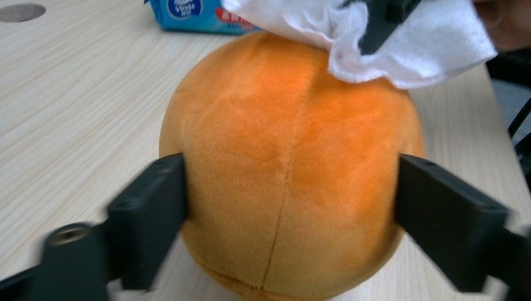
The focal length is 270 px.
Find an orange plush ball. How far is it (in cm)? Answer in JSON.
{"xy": [289, 137], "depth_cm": 7.3}
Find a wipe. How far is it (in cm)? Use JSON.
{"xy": [440, 44], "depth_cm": 9.5}
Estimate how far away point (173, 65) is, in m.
0.260
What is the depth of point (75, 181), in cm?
17.1
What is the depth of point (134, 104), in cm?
22.1
